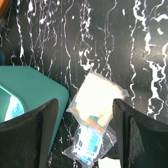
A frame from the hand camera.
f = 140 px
Of pixel (154,76) and pixel (60,58), the one in front from the camera's view is pixel (154,76).
Of pixel (83,63) and pixel (60,147), the one in front from the camera's view is pixel (83,63).
Of pixel (122,109) and pixel (94,152), the one in front from the camera's view is pixel (122,109).
From pixel (154,76) to pixel (35,50) it is 27 cm.
The estimated depth of pixel (35,50) from the camera is 34 cm.
